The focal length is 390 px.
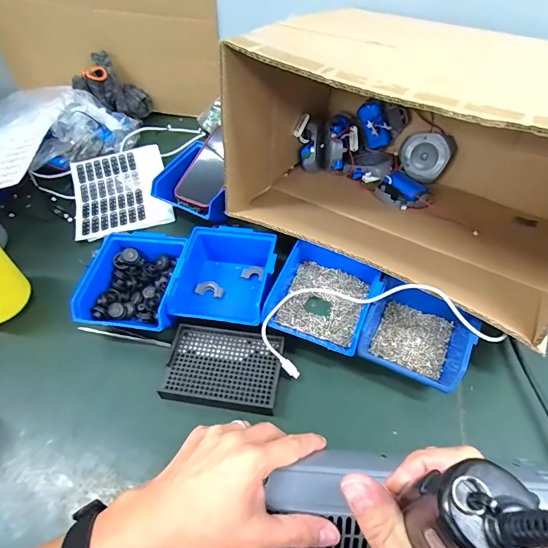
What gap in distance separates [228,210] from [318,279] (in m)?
0.157

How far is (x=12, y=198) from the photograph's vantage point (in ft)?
2.324

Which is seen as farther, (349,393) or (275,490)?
(349,393)

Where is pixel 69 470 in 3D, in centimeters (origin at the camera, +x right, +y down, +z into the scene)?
(-22.1, 21.2, 42.5)

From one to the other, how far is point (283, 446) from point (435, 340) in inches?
9.63

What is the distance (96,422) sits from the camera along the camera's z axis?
0.454 m

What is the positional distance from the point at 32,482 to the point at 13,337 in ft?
0.661

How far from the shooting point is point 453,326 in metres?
0.492

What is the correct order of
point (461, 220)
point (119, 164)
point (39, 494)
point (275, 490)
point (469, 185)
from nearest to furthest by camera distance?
1. point (275, 490)
2. point (39, 494)
3. point (461, 220)
4. point (469, 185)
5. point (119, 164)

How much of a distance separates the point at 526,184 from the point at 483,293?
0.244 metres

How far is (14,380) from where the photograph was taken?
508mm

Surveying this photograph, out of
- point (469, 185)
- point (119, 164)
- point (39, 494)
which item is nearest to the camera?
point (39, 494)

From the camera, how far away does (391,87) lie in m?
0.356

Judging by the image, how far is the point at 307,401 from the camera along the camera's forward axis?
17.87 inches

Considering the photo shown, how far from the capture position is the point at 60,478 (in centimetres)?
42.0

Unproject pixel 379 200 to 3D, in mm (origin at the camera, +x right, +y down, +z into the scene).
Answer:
(162, -114, 607)

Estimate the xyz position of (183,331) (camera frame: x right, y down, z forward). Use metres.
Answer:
(-0.115, 0.073, 0.501)

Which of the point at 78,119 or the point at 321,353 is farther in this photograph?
the point at 78,119

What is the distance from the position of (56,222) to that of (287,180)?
398 millimetres

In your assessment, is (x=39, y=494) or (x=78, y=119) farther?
(x=78, y=119)

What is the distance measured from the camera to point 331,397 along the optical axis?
45.7 centimetres

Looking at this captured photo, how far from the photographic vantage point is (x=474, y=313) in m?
0.419

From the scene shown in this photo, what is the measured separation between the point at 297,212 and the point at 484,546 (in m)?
0.460
